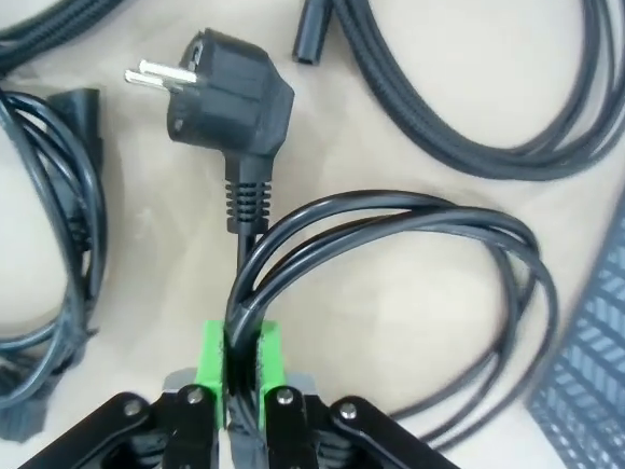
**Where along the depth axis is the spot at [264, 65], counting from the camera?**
4.1 inches

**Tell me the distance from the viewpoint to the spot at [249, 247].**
5.2 inches

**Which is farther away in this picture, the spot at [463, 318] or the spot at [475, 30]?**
the spot at [463, 318]

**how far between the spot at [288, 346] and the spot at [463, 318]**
3.5 inches

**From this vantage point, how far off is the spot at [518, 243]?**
6.4 inches

